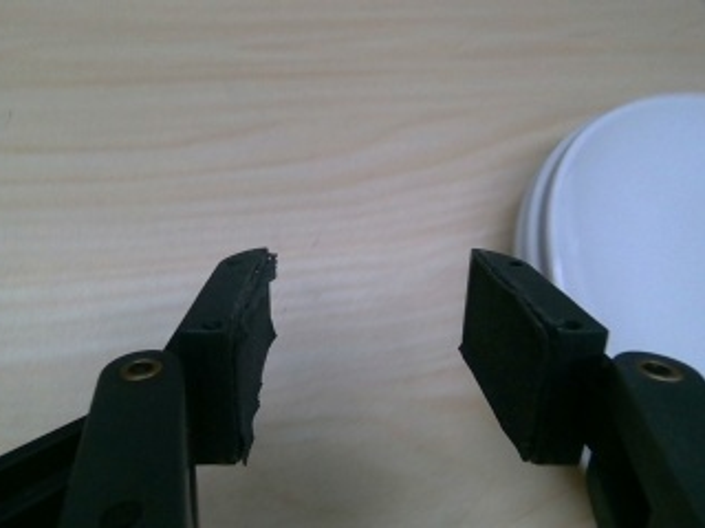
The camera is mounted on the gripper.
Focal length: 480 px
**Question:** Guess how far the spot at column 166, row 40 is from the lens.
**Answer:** 0.204 m

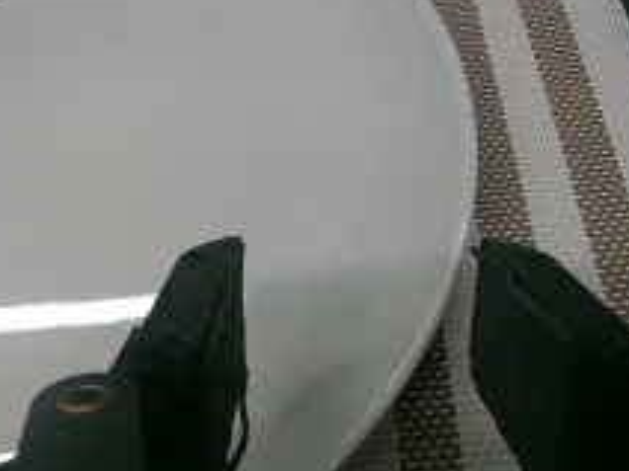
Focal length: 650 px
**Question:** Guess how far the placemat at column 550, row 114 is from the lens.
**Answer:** 0.159 m

